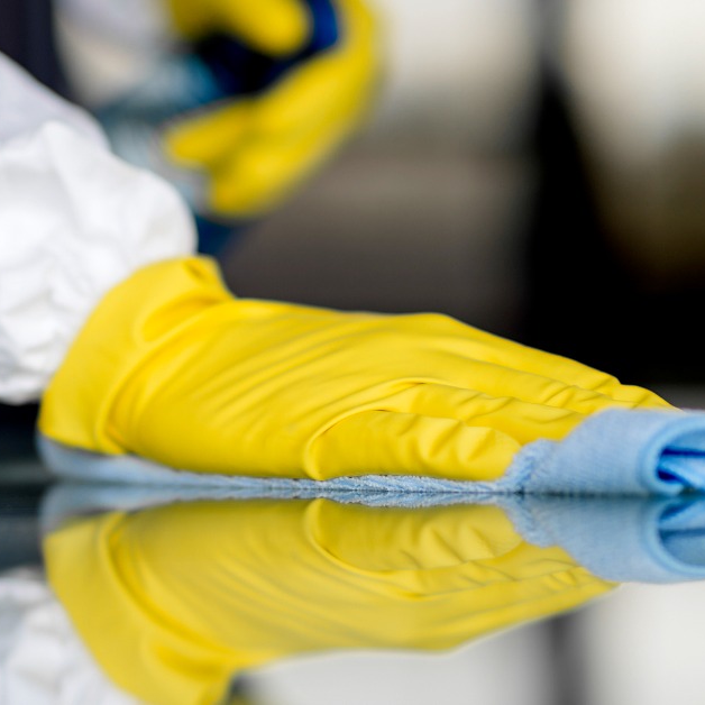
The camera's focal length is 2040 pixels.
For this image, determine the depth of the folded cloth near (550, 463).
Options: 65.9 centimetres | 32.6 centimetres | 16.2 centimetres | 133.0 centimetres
65.9 centimetres
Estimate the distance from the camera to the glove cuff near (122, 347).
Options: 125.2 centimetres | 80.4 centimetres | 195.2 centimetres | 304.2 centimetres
80.4 centimetres
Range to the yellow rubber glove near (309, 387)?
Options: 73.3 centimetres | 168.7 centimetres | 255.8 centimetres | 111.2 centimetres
73.3 centimetres
